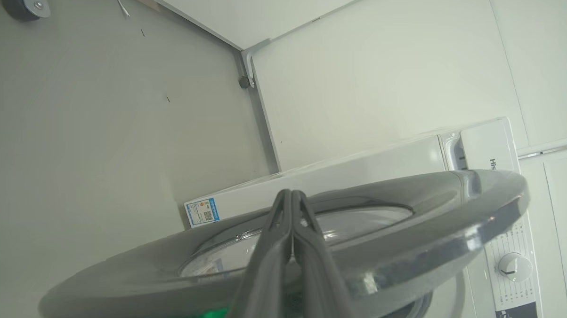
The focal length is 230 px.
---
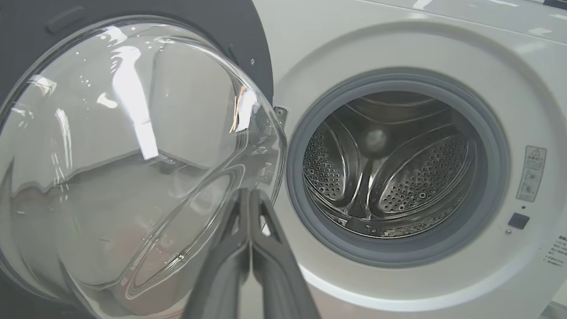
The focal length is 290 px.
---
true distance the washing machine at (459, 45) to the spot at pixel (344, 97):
16 cm
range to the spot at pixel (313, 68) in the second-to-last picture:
93 cm
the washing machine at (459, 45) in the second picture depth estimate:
41 cm
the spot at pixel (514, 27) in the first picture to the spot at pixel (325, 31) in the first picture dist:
63 cm
